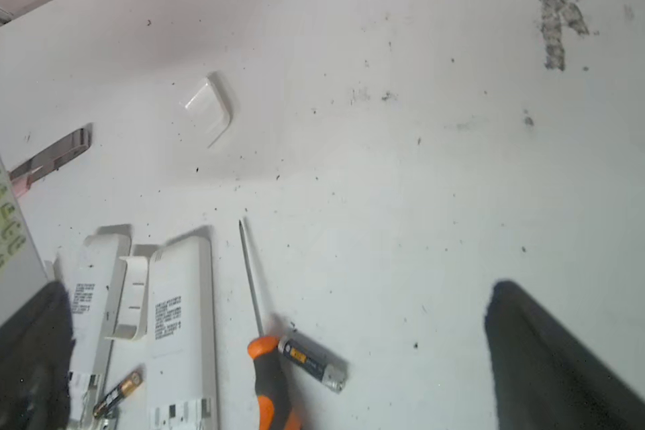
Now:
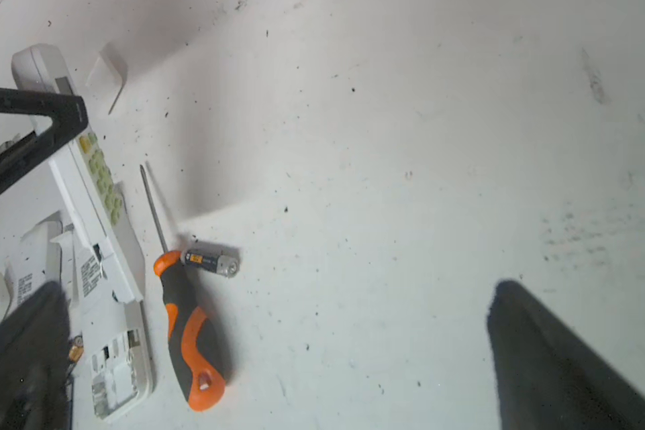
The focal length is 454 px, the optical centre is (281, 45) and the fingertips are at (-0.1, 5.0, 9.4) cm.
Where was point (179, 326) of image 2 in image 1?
[276, 429]
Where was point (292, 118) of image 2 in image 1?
[438, 247]
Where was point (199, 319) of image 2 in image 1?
[295, 426]
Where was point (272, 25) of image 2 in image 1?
[427, 136]
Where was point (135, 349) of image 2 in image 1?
[206, 420]
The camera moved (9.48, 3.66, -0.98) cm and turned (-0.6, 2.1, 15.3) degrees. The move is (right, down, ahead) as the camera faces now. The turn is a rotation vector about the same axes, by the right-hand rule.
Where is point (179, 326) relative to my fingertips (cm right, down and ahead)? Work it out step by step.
Same point in image 1: (276, 429)
Lens distortion: small
With the camera's turn undone = (276, 429) rotated by (0.6, -2.1, -15.3) degrees = (359, 410)
Shift in x = 359 − 179 = 180 px
Pixels from centre = 359 − 281 = 78 px
Depth = (focal length × move right − pixels from centre × move ahead) / shift = (454 × 9.48 − 78 × (-0.98)) / 180 = (4303.92 − (-76.44)) / 180 = 4380.36 / 180 = 24.3 cm
Right of the camera ≈ -5.5 cm
Down from the camera ≈ 14.1 cm
Offset = (right, down, depth) − fingertips = (-5.5, 14.1, 24.3) − (-0.1, 5.0, 9.4) = (-5.4, 9.1, 14.9) cm
Between the fingers? no
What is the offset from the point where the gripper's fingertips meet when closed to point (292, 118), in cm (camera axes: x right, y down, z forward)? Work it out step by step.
Same point in image 1: (438, 247)
Lens distortion: small
With the camera's turn undone = (438, 247) rotated by (0.6, -2.1, -15.3) degrees = (465, 193)
Shift in x = 465 − 292 = 173 px
Pixels from centre = 465 − 281 = 184 px
Depth = (focal length × move right − pixels from centre × move ahead) / shift = (454 × 9.48 − 184 × (-0.98)) / 173 = (4303.92 − (-180.32)) / 173 = 4484.24 / 173 = 25.9 cm
Right of the camera ≈ 0.6 cm
Down from the camera ≈ 3.9 cm
Offset = (right, down, depth) − fingertips = (0.6, 3.9, 25.9) − (-0.1, 5.0, 9.4) = (0.7, -1.1, 16.5) cm
Between the fingers? no
